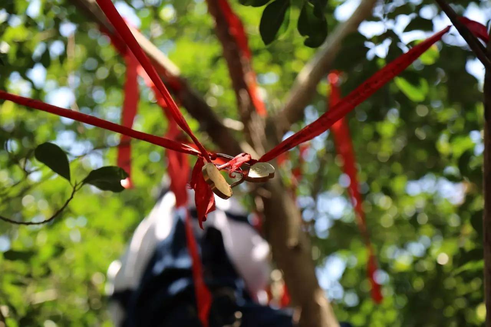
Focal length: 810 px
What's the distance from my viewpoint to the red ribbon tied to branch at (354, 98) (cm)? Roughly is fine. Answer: 87 cm
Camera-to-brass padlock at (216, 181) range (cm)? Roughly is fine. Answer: 78 cm
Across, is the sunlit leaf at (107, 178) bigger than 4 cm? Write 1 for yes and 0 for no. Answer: 0
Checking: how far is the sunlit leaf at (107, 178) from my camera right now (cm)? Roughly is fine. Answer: 98 cm
